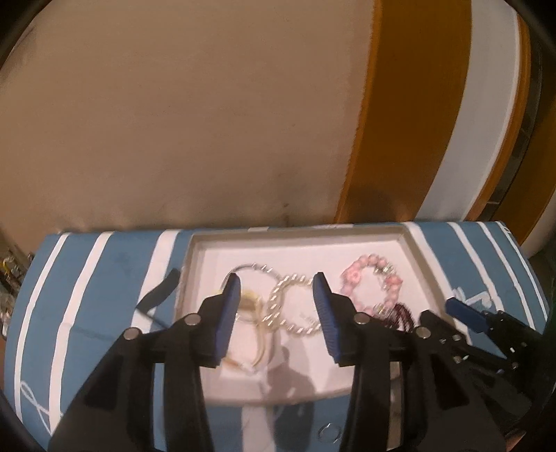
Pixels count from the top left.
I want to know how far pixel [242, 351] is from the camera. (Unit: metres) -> 0.179 m, roughly.
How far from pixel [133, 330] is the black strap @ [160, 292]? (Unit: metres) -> Roughly 0.175 m.
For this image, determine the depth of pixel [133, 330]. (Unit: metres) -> Depth: 0.066 m.
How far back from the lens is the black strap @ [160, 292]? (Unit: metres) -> That's 0.218 m.
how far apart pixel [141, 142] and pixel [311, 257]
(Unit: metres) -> The distance is about 0.275 m.
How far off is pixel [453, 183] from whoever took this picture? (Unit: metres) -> About 0.301 m.
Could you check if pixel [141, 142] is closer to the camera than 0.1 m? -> no
